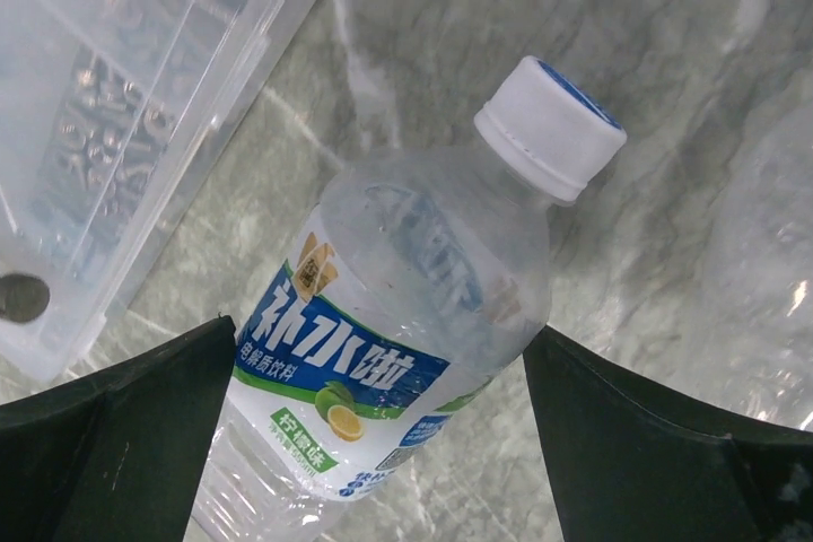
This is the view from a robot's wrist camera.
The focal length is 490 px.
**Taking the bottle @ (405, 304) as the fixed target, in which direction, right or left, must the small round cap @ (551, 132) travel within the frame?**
left

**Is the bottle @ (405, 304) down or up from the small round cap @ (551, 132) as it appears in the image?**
down

